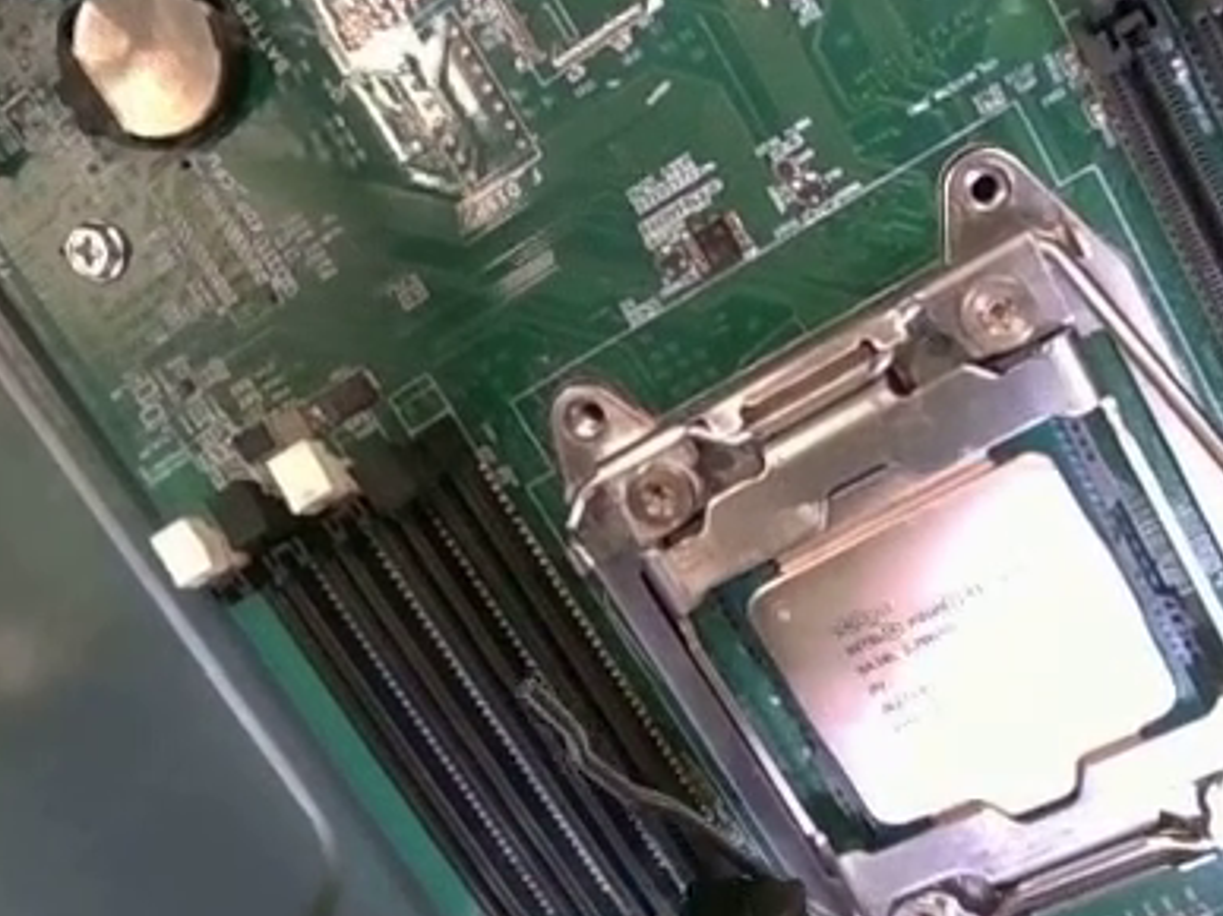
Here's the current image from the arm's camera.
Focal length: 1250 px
check: width of the cpu < 1 inch? Answer yes or no.
no

What depth would a depth sensor at the camera report for the cpu? Use inches. Reply in plain English.
It's 6.0 inches away.

Where along the depth axis is the green motherboard, counting from the camera? Use inches. Reply in plain English.
It's 5.9 inches away.

